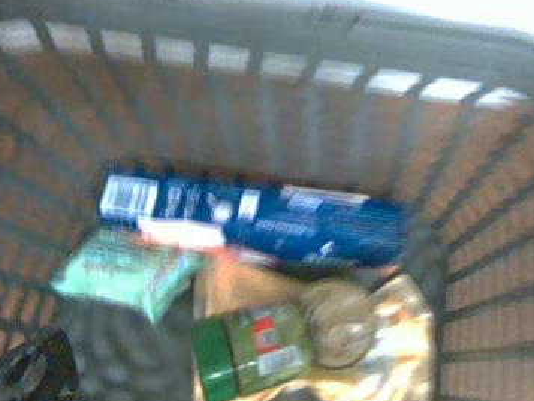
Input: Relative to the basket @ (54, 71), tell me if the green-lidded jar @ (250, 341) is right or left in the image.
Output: right
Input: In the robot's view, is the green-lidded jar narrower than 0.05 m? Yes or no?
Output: no
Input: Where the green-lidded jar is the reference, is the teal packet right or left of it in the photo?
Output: left
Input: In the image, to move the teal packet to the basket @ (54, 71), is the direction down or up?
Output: up
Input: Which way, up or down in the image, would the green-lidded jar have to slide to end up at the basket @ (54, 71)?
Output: up
